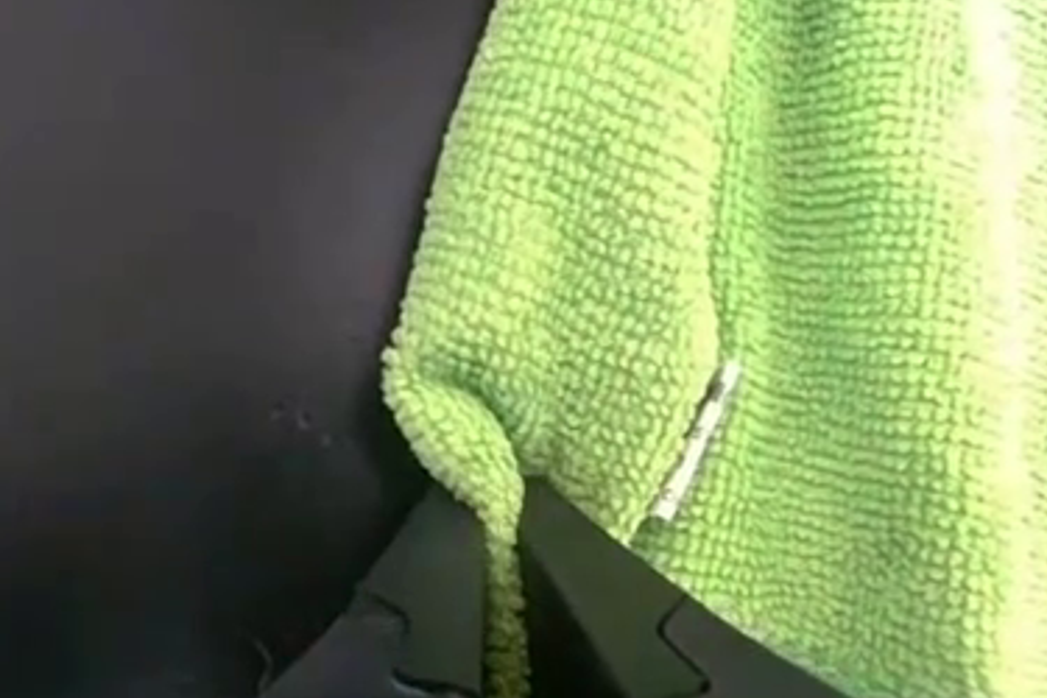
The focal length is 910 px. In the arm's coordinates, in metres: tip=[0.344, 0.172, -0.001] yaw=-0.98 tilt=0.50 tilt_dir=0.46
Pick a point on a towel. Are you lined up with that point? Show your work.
Towel: pixel (875, 143)
Going straight down, the gripper lands at: (494, 512)
Offset right in the picture ≈ 0.045 m
Offset up in the picture ≈ 0.045 m
Picture right, in the arm's axes = (cos(yaw), sin(yaw)) = (cos(-0.98), sin(-0.98)) = (0.557, -0.830)
Picture up, in the arm's axes = (-sin(yaw), cos(yaw)) = (0.830, 0.557)
Move = offset right × picture right + offset up × picture up = 0.045 × (0.557, -0.830) + 0.045 × (0.830, 0.557) = (0.062, -0.012) m
New position = tip + move = (0.344, 0.172) + (0.062, -0.012) = (0.406, 0.160) m
Distance to move = √(0.062² + (-0.012)²) = 0.063 m
Lined up (within 0.02 m)? 0.063 ≥ 0.02, so no
